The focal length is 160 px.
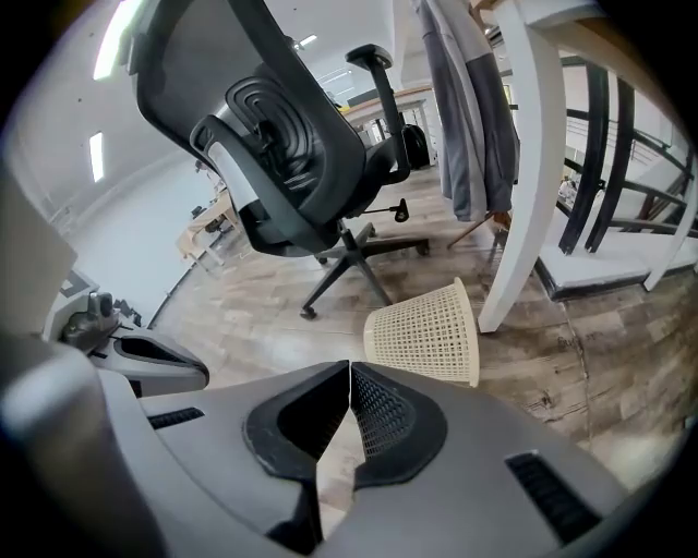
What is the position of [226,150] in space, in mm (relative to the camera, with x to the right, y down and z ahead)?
(-251, -260, 229)

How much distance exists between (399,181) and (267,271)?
121.4 cm

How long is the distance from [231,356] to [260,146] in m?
1.029

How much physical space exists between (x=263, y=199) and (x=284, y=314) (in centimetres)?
69.0

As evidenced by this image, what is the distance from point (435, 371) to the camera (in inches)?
11.88

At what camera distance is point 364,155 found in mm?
257

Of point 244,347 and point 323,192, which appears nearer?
point 323,192

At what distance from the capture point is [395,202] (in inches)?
50.34

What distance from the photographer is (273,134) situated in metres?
0.258

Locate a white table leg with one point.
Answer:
(525,164)

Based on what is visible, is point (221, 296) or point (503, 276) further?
point (221, 296)

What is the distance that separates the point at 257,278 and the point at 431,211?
4.683 feet

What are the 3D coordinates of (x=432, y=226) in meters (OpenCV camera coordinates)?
(0.486, -0.328, 0.906)

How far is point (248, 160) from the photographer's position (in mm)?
249

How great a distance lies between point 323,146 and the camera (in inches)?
9.38

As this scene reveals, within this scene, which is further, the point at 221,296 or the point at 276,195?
the point at 221,296

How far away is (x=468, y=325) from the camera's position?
0.885 feet

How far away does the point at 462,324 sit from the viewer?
0.277 m
